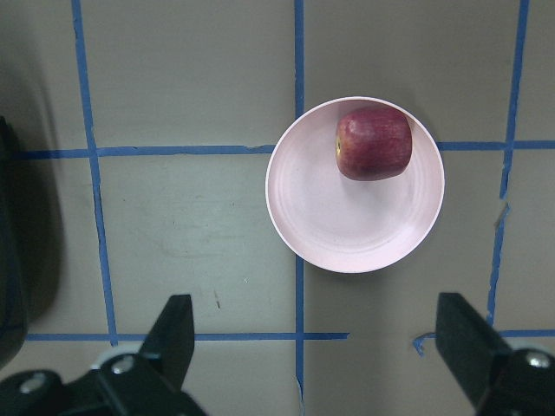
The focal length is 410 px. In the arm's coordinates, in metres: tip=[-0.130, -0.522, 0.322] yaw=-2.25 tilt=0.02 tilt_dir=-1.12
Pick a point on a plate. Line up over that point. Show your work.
Plate: pixel (347, 217)
Spot straight below the gripper: (298, 189)
Gap right in the image ≈ 0.056 m
Gap up in the image ≈ -0.034 m
Image right, in the arm's axes = (cos(yaw), sin(yaw)) = (cos(-2.25), sin(-2.25)) = (-0.628, -0.778)
Image up, in the arm's axes = (-sin(yaw), cos(yaw)) = (0.778, -0.628)
Move = gap right * image right + gap up * image up = 0.056 * (-0.628, -0.778) + (-0.034) * (0.778, -0.628) = (-0.062, -0.022) m
Goal = tip + move = (-0.130, -0.522) + (-0.062, -0.022) = (-0.192, -0.544) m
Distance to move = sqrt((-0.062)^2 + (-0.022)^2) = 0.066 m
Lined up to begin with (within 0.02 m)? 0.066 >= 0.02, so no
